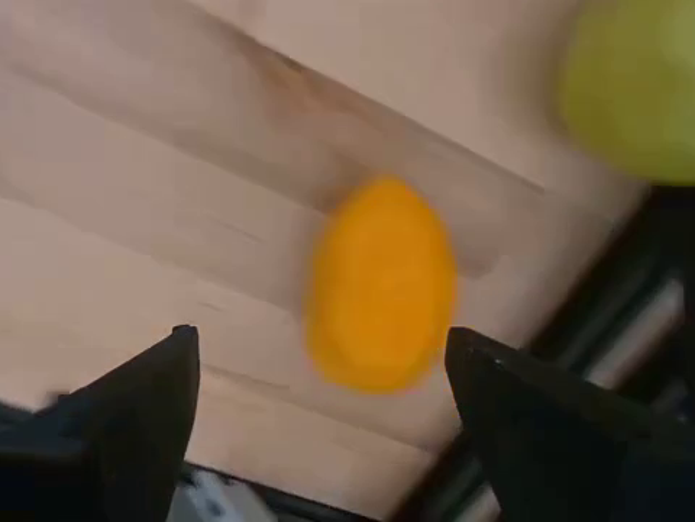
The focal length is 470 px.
Q1. If the orange fruit at (381,283) were spun around to face directly toward the yellow-green apple, which side of the picture would it be facing, left or right?
A) left B) right
A1. B) right

Q2. Coming at the yellow-green apple from the side opposite the gripper: is that from the left or right in the image?
A) left B) right
A2. B) right

Q3. Viewing this photo on a small screen that starts at the top and scrolls down, which of the orange fruit at (381,283) or the yellow-green apple comes into view first?
A) the yellow-green apple B) the orange fruit
A3. A) the yellow-green apple

Q4. If each object's y is its pixel distance from the top edge of the image, which is farther from zero, the orange fruit at (381,283) or the yellow-green apple?
A) the orange fruit B) the yellow-green apple
A4. A) the orange fruit

